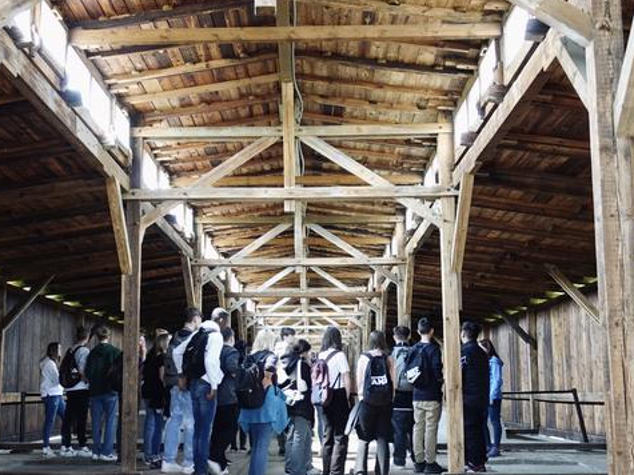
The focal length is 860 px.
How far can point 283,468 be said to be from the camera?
11601 millimetres

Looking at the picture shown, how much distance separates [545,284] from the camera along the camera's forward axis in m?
17.3

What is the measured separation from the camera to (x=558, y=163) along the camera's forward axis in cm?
1047

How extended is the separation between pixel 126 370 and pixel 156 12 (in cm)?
420

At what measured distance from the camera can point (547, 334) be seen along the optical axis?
63.8ft

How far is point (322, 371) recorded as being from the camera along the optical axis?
31.5 ft

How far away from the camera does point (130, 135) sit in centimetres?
1242

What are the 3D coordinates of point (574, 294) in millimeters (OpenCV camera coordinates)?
(4423, 983, 14971)

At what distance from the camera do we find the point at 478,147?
31.9 ft

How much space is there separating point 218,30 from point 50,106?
6.36 feet

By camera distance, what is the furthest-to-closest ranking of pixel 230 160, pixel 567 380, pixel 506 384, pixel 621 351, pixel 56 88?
1. pixel 506 384
2. pixel 567 380
3. pixel 230 160
4. pixel 56 88
5. pixel 621 351

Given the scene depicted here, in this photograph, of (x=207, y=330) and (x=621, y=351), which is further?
(x=207, y=330)

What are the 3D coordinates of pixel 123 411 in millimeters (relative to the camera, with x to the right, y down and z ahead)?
(-2271, 2041, 9869)

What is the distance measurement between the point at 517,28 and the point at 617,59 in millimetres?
4020

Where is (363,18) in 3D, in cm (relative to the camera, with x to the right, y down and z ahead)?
(56, -266, 1053)

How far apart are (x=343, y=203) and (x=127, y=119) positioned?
19.7ft

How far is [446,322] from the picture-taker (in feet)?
34.3

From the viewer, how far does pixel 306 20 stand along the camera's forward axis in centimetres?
1089

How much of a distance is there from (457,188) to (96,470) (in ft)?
19.0

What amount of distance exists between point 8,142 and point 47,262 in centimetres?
568

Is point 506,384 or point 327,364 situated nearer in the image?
point 327,364

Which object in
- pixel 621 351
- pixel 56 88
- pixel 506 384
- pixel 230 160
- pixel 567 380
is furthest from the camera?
pixel 506 384

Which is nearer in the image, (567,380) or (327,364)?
(327,364)
